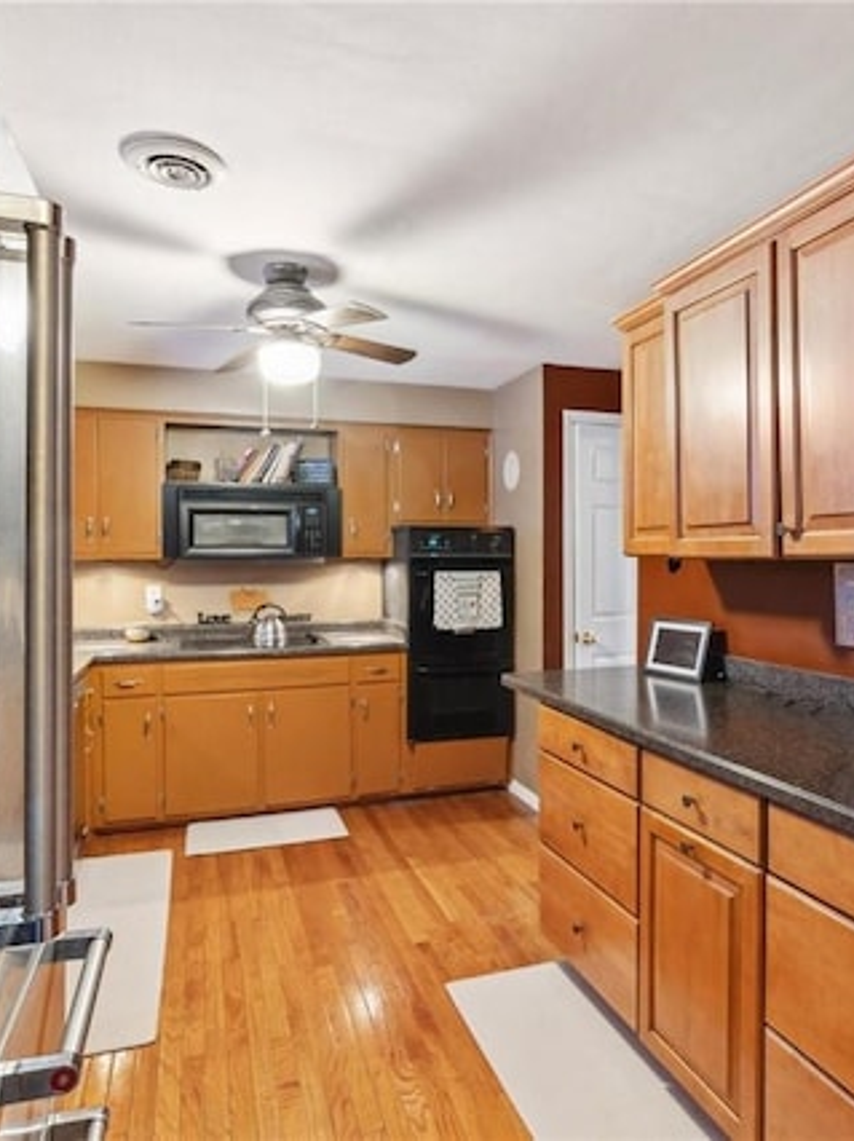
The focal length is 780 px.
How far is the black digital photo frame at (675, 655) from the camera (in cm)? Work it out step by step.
Edge pixels: (648, 642), (711, 654)
Real size ≈ 22.1 cm
Apparent size = sqrt((711 - 648)^2 + (654 - 642)^2) = 64 px
Depth = focal length * real size / apparent size = 780 * 22.1 / 64 = 269.3 cm
